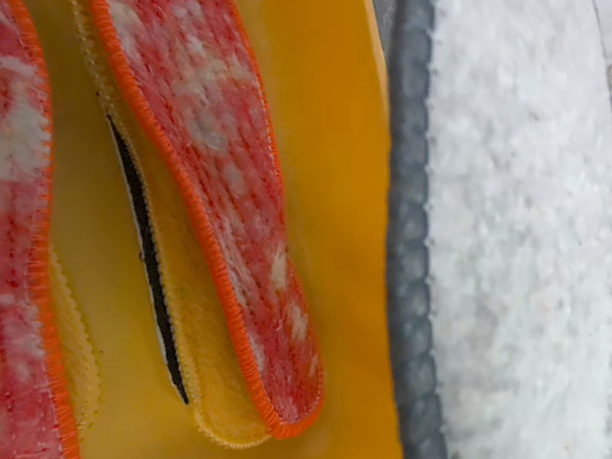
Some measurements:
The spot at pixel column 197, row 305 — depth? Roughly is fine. approx. 261 mm
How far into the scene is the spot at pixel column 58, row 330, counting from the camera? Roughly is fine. approx. 222 mm
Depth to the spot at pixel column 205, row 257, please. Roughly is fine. approx. 263 mm
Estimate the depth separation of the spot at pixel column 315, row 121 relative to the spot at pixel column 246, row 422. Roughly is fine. approx. 44 mm
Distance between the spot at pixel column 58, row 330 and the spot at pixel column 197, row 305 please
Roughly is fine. approx. 53 mm
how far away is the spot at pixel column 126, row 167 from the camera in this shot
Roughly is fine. approx. 262 mm
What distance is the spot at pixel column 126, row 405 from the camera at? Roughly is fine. approx. 256 mm
